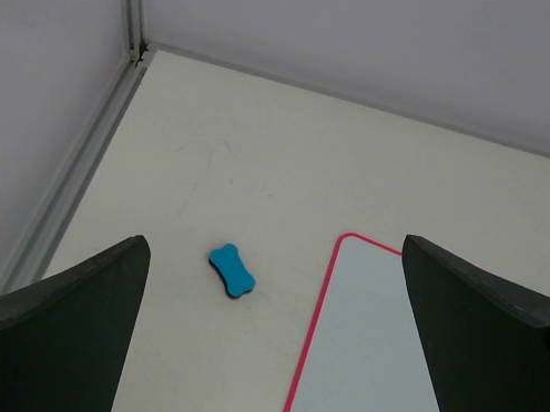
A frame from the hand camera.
The z-distance from the camera to point <510, 81> is 74.4 cm.
Of point <410, 120> and point <283, 229>, the camera is closer to point <283, 229>.
The scene depth at point <294, 133> is 75.4 cm.
In this photo, of point <455, 1> and point <129, 278>, the more distant one is point <455, 1>.
From where the picture was taken, point <120, 300> is about 12.5 cm away.
The direct distance between point <410, 120> and point <120, 300> works out to 79.0 cm.
